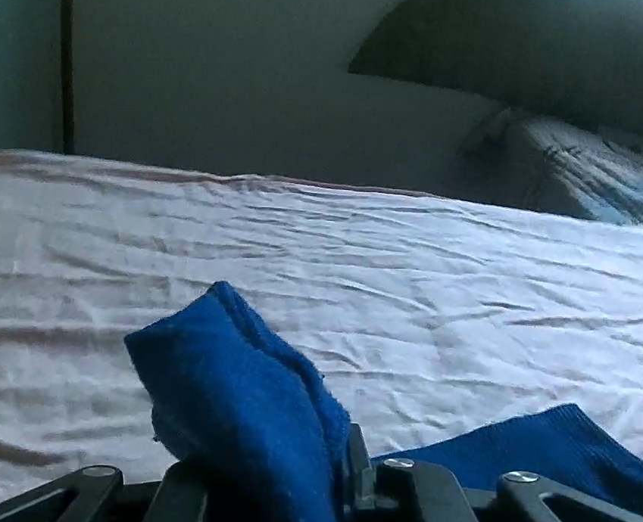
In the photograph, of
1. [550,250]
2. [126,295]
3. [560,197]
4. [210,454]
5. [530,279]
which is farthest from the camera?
[560,197]

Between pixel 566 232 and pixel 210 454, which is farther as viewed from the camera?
pixel 566 232

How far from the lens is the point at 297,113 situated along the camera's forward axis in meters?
1.382

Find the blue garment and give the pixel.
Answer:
[263,402]

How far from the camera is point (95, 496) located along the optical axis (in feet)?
0.260

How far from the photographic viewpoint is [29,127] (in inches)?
47.98

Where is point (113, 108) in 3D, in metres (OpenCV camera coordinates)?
(-0.551, -0.414, 1.393)

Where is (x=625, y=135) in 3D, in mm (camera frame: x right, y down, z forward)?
(799, -343, 1309)

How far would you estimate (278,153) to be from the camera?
4.700ft

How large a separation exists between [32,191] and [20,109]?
2.731 ft

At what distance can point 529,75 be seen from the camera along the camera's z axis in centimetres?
128.5

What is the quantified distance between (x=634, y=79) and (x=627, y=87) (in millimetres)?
31

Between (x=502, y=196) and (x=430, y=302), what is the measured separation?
0.844 m

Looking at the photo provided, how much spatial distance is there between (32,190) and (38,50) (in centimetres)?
90.6

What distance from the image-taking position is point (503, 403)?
33.8 cm

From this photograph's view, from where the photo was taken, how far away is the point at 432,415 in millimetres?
323

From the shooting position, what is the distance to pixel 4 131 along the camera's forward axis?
1101mm

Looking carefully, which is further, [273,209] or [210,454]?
[273,209]

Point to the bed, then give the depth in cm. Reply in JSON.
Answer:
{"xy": [550, 312], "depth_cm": 44.2}
